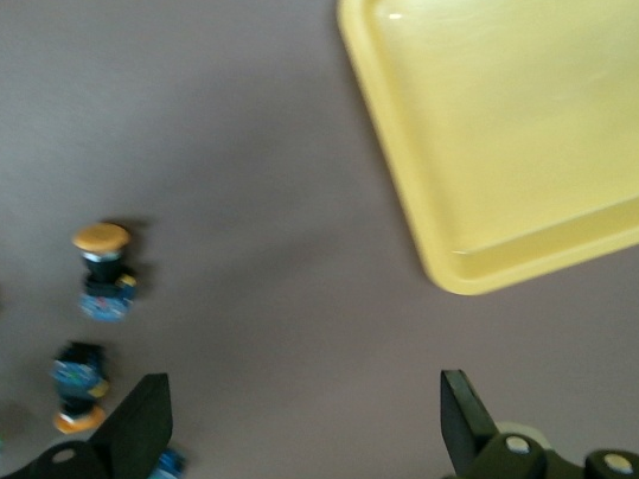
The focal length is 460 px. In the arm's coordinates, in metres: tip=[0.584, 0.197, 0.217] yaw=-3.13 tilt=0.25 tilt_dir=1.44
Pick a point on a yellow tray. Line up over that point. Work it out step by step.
Yellow tray: at (531, 62)
Where the gripper would land: (329, 189)
Gap right in the image ≈ 0.149 m
Gap up in the image ≈ 0.098 m
Image right, in the arm's axes = (cos(yaw), sin(yaw)) = (cos(-3.13), sin(-3.13)) = (-1.000, -0.012)
Image up, in the arm's axes = (-sin(yaw), cos(yaw)) = (0.012, -1.000)
Move = gap right * image right + gap up * image up = 0.149 * (-1.000, -0.012) + 0.098 * (0.012, -1.000) = (-0.148, -0.100) m
Goal = tip + move = (0.584, 0.197) + (-0.148, -0.100) = (0.436, 0.097) m
Distance to move = sqrt((-0.148)^2 + (-0.100)^2) = 0.179 m
Lined up before the move (within 0.02 m)? 0.179 >= 0.02, so no
